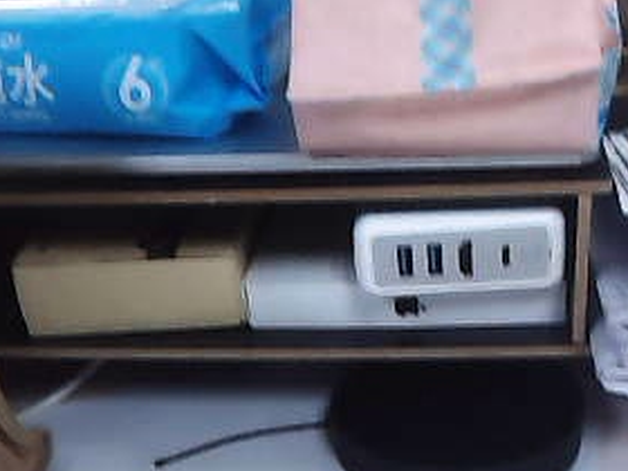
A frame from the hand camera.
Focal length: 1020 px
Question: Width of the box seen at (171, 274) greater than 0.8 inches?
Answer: Yes.

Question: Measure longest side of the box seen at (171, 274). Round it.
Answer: 9 centimeters.

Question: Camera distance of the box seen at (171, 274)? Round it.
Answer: 41 centimeters.

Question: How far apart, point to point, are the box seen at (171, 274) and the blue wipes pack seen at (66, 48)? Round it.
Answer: 9 centimeters.

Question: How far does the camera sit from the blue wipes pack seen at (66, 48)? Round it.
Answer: 38 centimeters.

